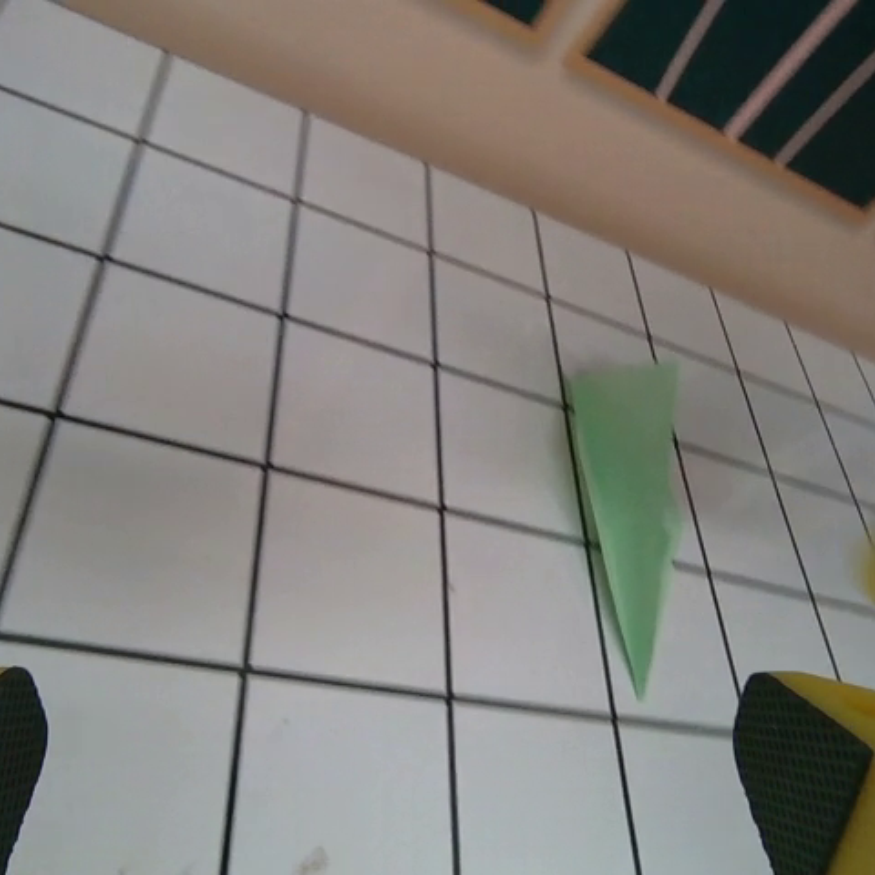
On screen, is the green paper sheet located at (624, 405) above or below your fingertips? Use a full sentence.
In the photo, the green paper sheet located at (624, 405) is above the fingertips.

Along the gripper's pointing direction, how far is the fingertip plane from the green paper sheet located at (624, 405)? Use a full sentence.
The approach depth from the fingertips to the green paper sheet located at (624, 405) is about 0.394 metres.

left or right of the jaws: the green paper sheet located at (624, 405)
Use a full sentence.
Relative to the end effector, the green paper sheet located at (624, 405) falls on the right.

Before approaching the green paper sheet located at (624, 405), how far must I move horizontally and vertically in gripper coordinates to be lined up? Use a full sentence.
To center the green paper sheet located at (624, 405) on the tool axis, the gripper moves 0.167 metres to the right and 0.129 metres down.

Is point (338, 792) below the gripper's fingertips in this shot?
Yes.

